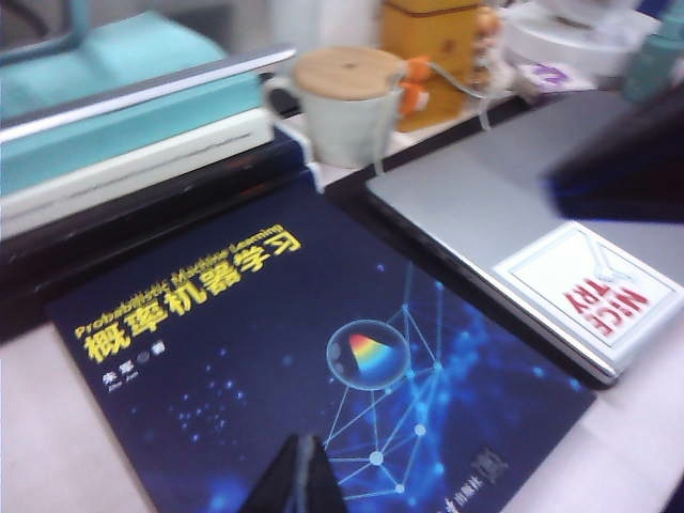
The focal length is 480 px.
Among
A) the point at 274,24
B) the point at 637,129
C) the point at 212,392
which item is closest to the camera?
the point at 637,129

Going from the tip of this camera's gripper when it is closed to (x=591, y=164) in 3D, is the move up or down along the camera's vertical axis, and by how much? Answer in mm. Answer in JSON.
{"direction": "up", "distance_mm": 58}

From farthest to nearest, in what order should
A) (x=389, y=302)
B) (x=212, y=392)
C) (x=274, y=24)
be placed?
1. (x=274, y=24)
2. (x=389, y=302)
3. (x=212, y=392)

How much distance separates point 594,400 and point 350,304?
0.144m

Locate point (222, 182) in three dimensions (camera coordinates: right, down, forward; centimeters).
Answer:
(-9.7, -5.7, 36.8)

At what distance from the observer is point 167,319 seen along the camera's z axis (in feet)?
0.970

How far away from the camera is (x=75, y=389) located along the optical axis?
0.284 m

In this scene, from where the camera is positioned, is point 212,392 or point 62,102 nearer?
point 212,392

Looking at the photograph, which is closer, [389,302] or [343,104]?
[389,302]

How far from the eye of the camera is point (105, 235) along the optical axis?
12.87 inches

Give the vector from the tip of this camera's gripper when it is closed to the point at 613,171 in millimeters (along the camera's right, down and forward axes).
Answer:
(64, -56, 6)

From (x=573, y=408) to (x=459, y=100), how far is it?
367 mm

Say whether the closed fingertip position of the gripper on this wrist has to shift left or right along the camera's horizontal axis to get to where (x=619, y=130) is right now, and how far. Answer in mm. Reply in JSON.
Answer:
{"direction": "right", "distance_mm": 64}

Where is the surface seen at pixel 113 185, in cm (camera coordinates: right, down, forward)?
(-16.2, -5.0, 33.4)

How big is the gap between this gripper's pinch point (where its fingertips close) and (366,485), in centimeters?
14.6

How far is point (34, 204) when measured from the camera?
309mm

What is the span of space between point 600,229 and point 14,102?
0.423m

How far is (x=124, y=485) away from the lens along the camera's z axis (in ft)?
0.801

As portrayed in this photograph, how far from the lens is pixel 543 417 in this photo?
24.8 cm

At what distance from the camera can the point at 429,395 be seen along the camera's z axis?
0.842 ft

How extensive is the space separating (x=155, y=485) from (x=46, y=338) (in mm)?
145

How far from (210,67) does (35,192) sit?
0.155 meters

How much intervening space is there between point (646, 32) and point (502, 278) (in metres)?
0.441

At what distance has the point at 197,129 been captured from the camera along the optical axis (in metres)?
0.365

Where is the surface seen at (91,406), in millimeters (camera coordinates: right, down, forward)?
(-147, 84, 276)

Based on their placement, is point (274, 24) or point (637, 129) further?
point (274, 24)

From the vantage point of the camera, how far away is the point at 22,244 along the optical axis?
304 millimetres
